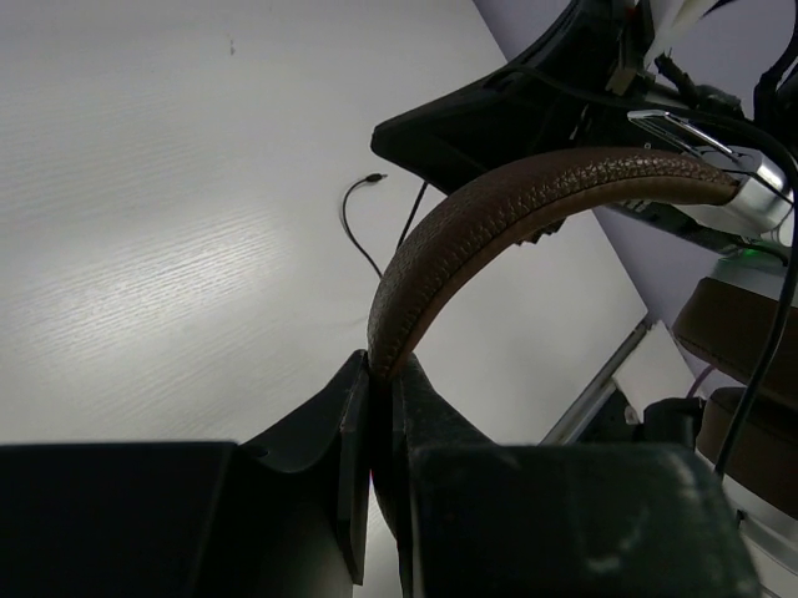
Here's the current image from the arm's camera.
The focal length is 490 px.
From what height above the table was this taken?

roughly 374 mm

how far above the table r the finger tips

roughly 251 mm

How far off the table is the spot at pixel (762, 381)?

roughly 316 mm

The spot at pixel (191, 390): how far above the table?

roughly 0 mm

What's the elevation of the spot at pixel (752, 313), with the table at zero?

roughly 319 mm

